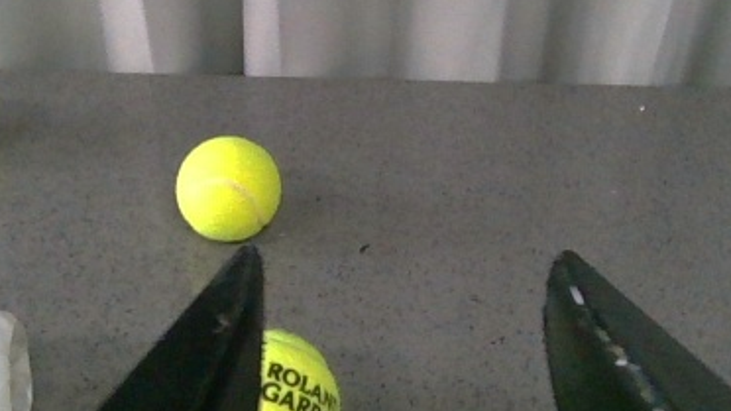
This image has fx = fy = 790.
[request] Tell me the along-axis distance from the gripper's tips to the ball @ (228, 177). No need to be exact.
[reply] Still 32 cm.
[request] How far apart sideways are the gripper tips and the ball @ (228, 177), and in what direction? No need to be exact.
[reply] Best guess: 7 cm to the left.
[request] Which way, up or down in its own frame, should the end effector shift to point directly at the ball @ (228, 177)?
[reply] It's down in the gripper's frame.
